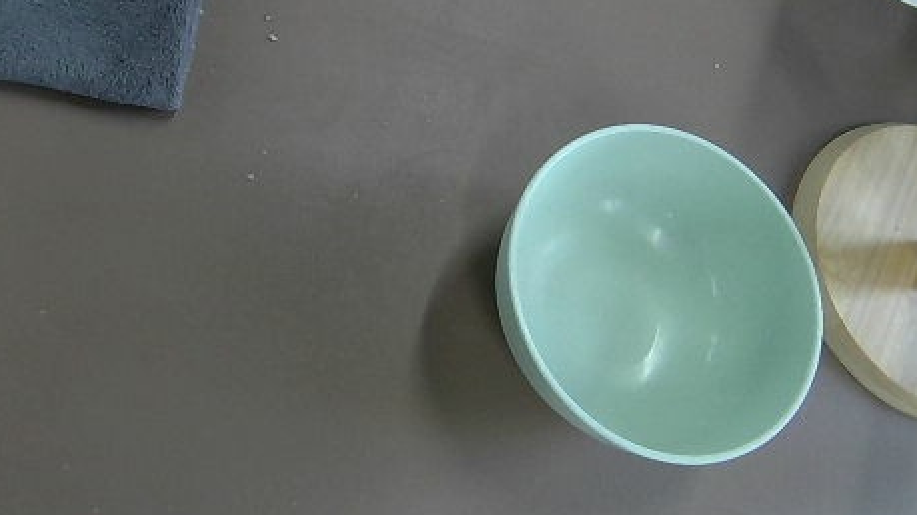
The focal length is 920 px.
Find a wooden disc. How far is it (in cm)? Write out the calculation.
Position in the image: (884, 190)
Endpoints: (880, 126), (880, 398)
Size in pixels = 398 - 126 = 272 px
Physical size ≈ 13.6 cm
Depth = focal length × physical size / size in pixels = 920 × 13.6 / 272 = 46.0 cm
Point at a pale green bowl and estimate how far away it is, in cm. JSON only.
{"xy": [658, 296], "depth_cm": 40.5}
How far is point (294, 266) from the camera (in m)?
0.39
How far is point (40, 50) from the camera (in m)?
0.38
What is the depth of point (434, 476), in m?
0.37
